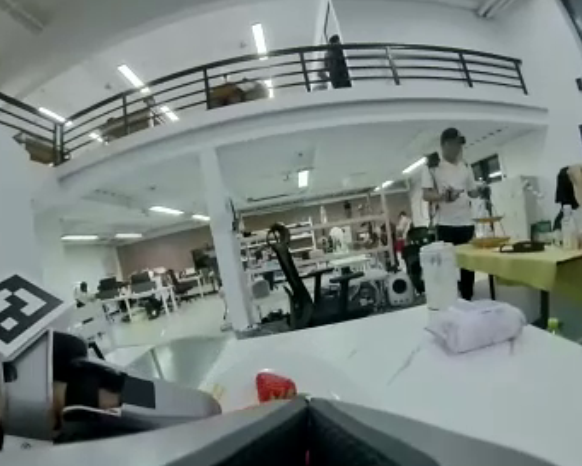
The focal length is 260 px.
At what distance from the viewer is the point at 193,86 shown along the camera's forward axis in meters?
3.717

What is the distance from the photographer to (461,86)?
3108mm

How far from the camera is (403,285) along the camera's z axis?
2.903 meters

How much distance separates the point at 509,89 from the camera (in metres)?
3.391

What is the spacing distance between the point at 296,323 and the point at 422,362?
1.431 m

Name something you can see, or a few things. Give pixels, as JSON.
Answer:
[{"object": "strawberry", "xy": [277, 384]}]

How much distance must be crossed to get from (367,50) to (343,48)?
0.412 meters

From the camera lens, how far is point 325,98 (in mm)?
3128

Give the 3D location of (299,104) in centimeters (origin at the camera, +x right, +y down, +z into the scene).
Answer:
(9.3, -160.7, 313.1)

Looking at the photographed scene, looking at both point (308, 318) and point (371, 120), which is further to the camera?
point (371, 120)

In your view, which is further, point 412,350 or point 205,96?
point 205,96

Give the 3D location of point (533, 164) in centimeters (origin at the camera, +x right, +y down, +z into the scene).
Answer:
(431.3, -141.1, 356.6)

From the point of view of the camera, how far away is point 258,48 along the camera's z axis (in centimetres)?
552.1

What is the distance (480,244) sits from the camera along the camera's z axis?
1702 mm

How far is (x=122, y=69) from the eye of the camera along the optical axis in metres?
5.059

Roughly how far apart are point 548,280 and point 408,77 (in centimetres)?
357.8

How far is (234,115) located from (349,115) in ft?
4.719
